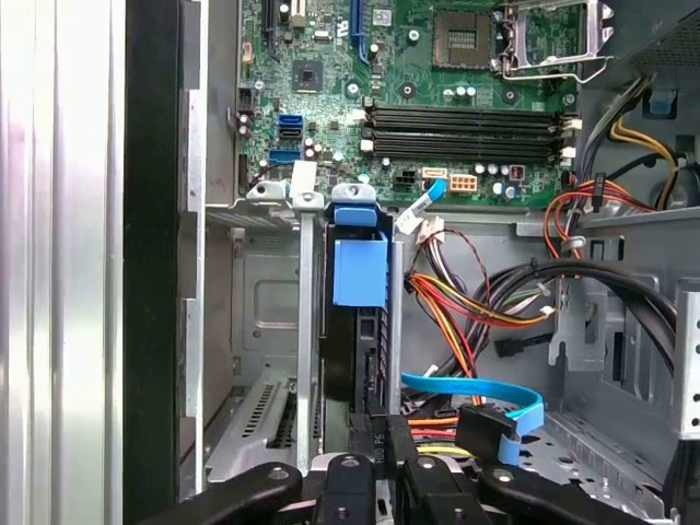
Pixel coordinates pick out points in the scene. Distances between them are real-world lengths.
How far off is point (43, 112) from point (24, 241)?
0.318 ft

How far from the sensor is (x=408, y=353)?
1.081 feet

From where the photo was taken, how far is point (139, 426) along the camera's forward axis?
0.505 feet

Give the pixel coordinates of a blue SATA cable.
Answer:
(481, 392)

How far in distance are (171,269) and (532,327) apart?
0.273 meters

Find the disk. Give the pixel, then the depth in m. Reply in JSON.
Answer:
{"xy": [356, 317], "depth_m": 0.177}

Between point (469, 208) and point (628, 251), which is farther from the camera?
point (469, 208)

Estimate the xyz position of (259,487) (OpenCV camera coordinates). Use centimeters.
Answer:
(-2.1, 5.0, 9.9)

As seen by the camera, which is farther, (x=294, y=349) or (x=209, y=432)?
(x=294, y=349)

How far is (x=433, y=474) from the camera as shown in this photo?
0.348ft

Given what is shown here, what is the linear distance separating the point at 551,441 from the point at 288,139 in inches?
10.32

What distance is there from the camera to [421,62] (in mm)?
308

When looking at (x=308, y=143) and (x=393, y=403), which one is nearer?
(x=393, y=403)

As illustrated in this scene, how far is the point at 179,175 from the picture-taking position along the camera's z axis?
0.503ft

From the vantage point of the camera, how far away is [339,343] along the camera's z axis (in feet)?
0.578

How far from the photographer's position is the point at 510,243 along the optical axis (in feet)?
1.073

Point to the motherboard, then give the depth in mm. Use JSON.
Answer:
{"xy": [438, 121], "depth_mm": 305}

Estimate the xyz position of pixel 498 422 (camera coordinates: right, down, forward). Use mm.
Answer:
(43, 45, 124)

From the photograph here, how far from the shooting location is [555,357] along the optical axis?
278 mm

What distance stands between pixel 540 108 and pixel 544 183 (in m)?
0.054
